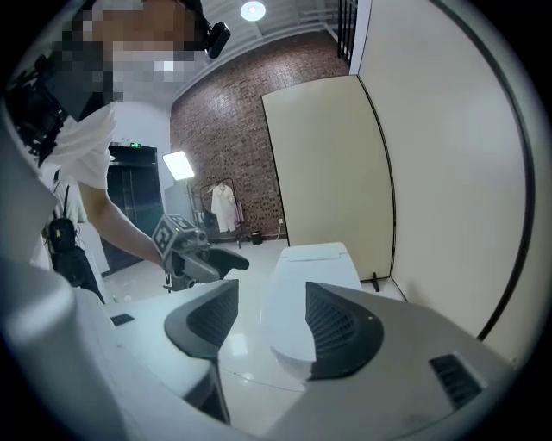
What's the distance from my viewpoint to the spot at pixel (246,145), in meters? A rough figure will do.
2.59 meters.

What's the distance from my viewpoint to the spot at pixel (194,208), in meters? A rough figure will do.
3.08 meters.

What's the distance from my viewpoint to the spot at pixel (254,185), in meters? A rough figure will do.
2.70 meters.

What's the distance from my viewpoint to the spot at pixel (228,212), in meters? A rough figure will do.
2.72 meters.

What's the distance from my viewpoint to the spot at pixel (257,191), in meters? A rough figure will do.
2.70 meters.

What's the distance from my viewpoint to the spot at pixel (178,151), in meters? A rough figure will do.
1.20 meters.

